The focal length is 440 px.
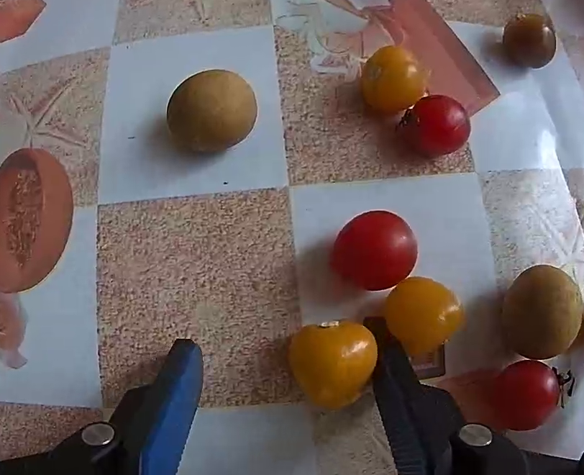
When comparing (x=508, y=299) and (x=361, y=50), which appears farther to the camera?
(x=361, y=50)

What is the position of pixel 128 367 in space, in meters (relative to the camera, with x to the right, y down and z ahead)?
(-0.050, 0.040, 0.126)

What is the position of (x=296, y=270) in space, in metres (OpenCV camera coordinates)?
(0.001, 0.010, 0.134)

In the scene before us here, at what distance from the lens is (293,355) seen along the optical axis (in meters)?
0.114

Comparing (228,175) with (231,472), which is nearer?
(231,472)

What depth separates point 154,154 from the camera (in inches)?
5.62

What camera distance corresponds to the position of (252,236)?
0.137 m

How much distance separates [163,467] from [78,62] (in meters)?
0.150

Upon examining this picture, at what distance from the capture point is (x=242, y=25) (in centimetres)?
15.6

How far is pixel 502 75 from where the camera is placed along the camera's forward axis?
0.500 feet

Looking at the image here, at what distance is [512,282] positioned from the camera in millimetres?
134

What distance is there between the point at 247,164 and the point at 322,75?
43 mm

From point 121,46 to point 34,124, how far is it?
4.5 centimetres

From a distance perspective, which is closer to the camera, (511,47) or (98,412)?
(98,412)

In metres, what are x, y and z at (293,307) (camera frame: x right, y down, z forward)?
(0.000, 0.021, 0.132)

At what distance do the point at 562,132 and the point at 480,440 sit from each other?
13.0 cm

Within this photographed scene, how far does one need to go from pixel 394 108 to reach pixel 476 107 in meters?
0.037

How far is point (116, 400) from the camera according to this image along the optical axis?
0.405 feet

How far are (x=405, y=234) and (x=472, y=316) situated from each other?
37 mm

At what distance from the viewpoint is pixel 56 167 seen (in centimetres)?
14.2

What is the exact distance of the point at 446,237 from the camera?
0.137 metres
